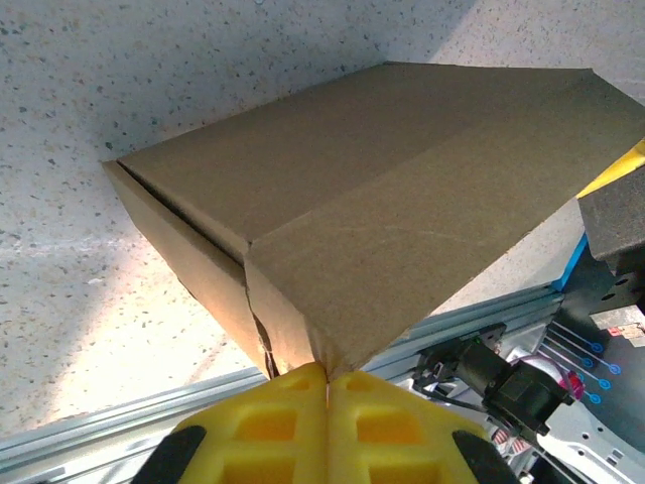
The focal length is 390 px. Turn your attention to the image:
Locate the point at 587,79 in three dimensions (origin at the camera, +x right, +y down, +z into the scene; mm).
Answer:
(124, -76, 181)

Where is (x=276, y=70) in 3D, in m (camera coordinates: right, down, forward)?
(-0.028, -0.106, 0.242)

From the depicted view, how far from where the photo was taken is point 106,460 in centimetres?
30.5

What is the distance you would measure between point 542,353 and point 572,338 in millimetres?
73

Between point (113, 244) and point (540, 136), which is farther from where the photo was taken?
point (113, 244)

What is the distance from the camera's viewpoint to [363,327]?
0.086m

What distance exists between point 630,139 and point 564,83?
0.038 metres

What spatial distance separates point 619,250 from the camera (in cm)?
18.7

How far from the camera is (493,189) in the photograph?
12.4 centimetres

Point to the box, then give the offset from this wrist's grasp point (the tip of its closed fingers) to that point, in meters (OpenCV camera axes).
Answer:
[383,202], offset (0.017, -0.046, 0.023)

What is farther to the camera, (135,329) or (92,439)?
(92,439)

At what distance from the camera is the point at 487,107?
0.163m

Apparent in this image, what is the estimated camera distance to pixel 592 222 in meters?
0.196

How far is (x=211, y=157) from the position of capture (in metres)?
0.164

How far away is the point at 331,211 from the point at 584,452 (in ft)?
1.599

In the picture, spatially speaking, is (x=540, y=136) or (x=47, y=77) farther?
(x=47, y=77)

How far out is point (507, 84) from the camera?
183 mm

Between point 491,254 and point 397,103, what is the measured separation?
10.9 cm
